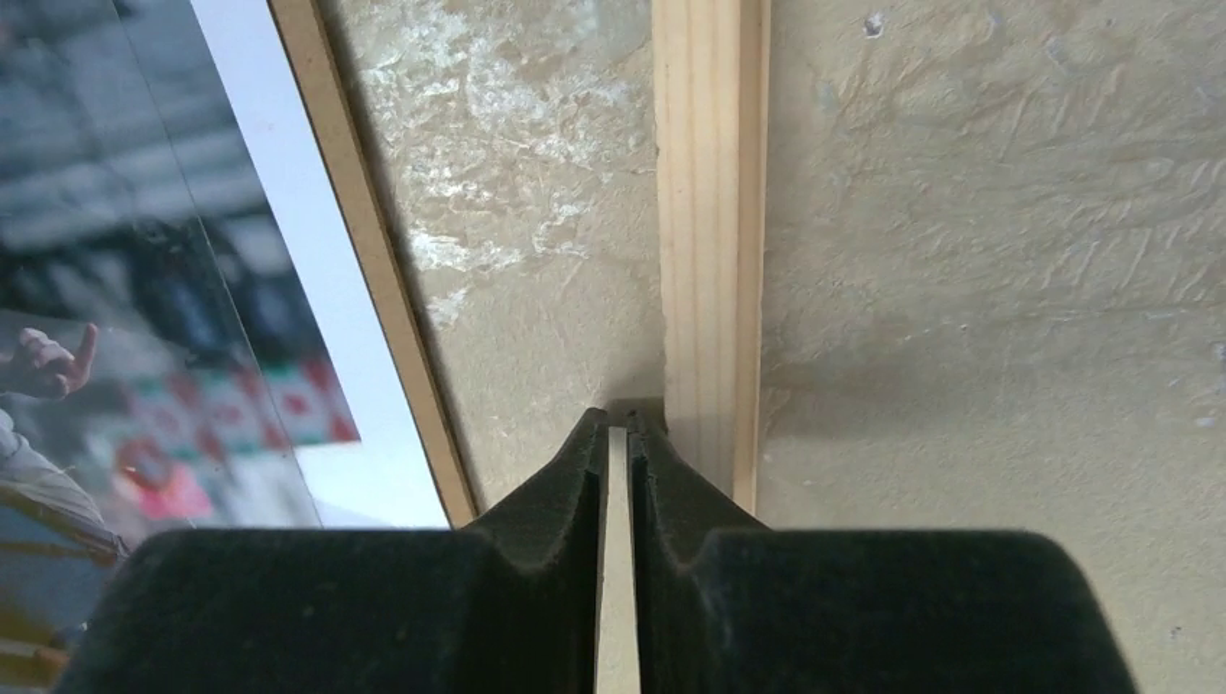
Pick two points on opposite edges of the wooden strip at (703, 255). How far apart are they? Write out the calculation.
Actual size ≈ 2.0 cm
Edges: (661, 255), (761, 255)
Size in the image = 761 - 661 = 100 px
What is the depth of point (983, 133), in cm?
11.7
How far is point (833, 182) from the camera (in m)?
0.125
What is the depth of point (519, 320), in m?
0.147
